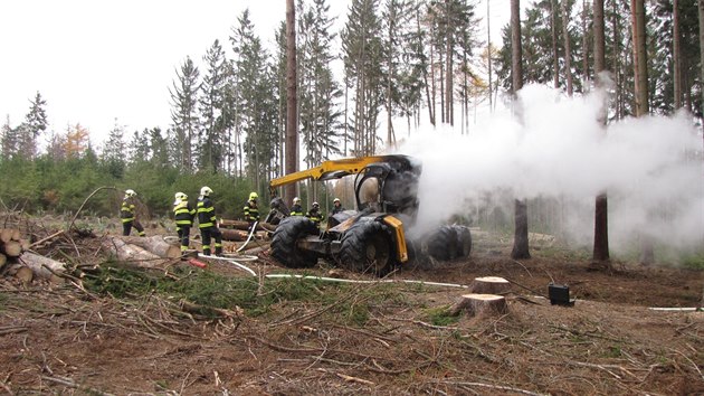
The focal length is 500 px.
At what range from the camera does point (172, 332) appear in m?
5.64

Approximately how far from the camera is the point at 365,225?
10188mm

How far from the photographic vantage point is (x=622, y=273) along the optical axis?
468 inches

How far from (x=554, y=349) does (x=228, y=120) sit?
1854 inches

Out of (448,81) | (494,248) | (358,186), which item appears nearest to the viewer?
(358,186)

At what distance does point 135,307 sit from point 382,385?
12.1ft

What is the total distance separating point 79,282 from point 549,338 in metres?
6.19

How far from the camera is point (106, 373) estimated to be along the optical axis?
172 inches

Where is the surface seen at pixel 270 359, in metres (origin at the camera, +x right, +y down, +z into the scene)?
(-0.77, 1.54, 4.77)

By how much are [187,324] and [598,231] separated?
11.1 meters

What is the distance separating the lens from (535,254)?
16266 millimetres

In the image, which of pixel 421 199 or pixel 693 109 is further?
pixel 693 109

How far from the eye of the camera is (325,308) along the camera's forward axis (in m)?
5.95

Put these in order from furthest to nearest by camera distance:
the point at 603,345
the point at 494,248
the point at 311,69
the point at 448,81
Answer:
the point at 311,69
the point at 448,81
the point at 494,248
the point at 603,345

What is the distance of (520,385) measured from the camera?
4219 mm

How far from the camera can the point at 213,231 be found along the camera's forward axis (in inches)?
488

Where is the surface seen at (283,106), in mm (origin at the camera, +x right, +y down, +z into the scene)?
(-5302, -7026, 38500)

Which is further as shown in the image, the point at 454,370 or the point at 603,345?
the point at 603,345

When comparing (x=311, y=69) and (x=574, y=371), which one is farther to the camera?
(x=311, y=69)

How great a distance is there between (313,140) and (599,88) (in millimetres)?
32677

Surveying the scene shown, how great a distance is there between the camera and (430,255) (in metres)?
13.0

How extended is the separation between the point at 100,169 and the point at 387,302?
31.2 m

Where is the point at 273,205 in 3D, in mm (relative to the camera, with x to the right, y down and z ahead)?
(-2298, 212, 14555)
